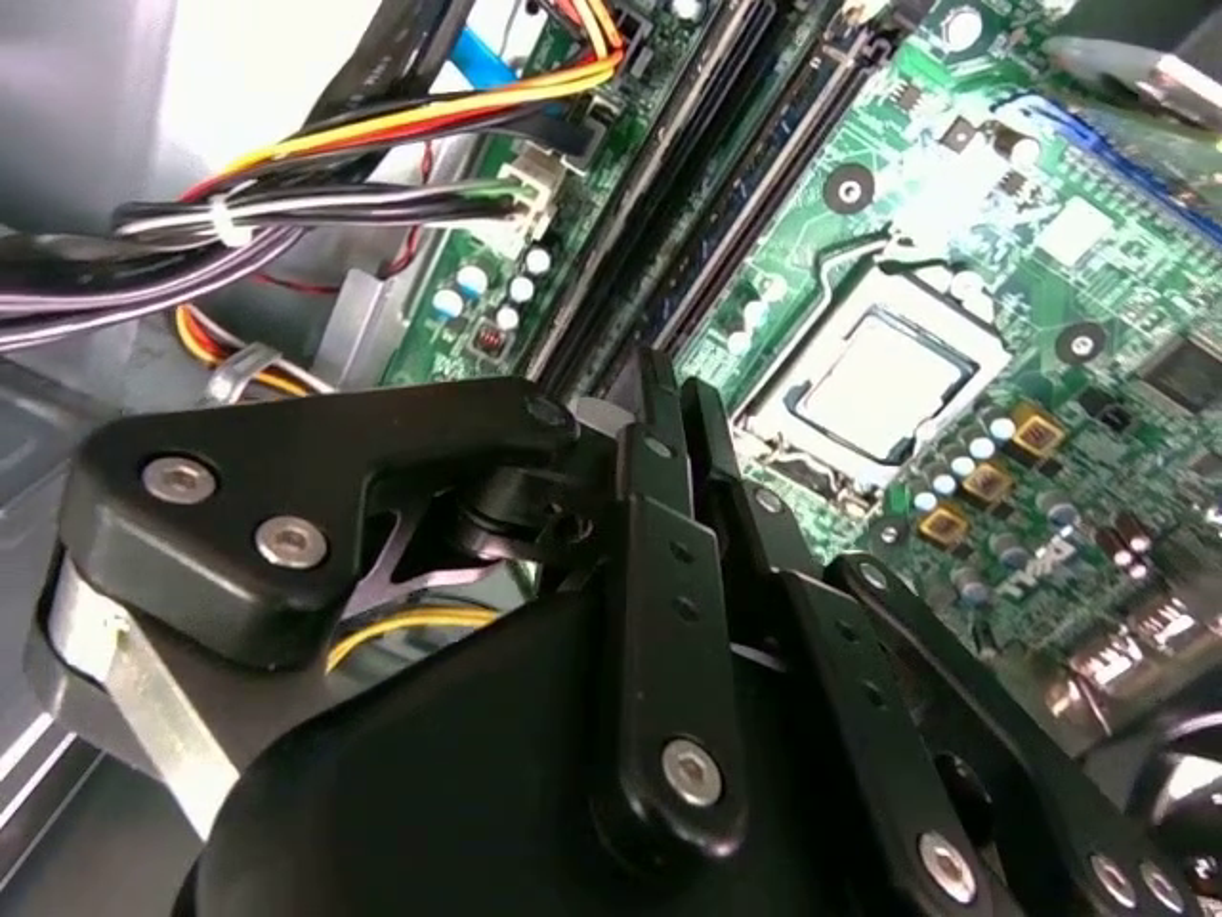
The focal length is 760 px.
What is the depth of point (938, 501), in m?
0.22
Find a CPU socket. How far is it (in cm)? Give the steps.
Position in the image: (875, 377)
Opposite edges: (794, 465), (948, 299)
Size in pixels = √((948 − 794)² + (465 − 299)²) = 226 px
Real size ≈ 6.1 cm
Depth = focal length × real size ÷ size in pixels = 760 × 6.1 ÷ 226 = 20.5 cm
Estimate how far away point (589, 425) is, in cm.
13.9
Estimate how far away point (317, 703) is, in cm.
7.2
